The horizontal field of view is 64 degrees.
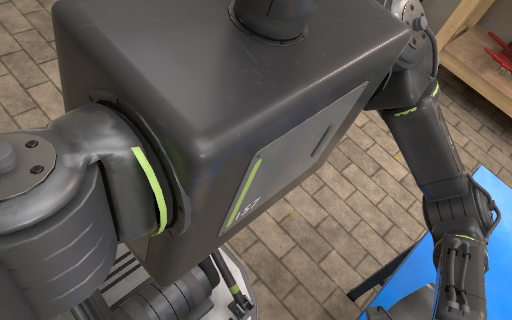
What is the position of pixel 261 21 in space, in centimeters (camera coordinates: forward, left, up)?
(30.4, -0.4, 10.4)

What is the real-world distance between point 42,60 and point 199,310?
4.293 ft

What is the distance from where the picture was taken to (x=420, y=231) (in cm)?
173.0

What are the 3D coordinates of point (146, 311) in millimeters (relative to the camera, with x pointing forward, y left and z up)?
(906, 244, -337)

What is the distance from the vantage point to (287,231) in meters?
1.553

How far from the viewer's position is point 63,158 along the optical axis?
0.239 meters

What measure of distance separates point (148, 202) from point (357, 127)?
5.993ft

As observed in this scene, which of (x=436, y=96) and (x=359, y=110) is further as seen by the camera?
(x=436, y=96)

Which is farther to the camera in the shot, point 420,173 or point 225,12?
point 420,173

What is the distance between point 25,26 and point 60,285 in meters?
1.929

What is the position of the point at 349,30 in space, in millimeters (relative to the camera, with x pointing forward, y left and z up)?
(358, -82, 114)

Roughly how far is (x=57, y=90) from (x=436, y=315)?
163.6cm

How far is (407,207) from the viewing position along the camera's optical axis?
1.790 m

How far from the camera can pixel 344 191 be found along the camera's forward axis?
5.730 feet

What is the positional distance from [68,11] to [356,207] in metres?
1.567

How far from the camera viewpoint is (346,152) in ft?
6.195

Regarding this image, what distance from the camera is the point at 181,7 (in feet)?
1.024

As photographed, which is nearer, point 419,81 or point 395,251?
point 419,81

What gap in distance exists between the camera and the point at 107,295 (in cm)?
101.3

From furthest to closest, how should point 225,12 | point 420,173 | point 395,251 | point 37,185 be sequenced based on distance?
point 395,251
point 420,173
point 225,12
point 37,185

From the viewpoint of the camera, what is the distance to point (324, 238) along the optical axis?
1.580 metres

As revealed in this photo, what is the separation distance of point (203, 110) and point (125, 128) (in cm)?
5.1

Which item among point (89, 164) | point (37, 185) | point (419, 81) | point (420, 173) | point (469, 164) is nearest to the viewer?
point (37, 185)
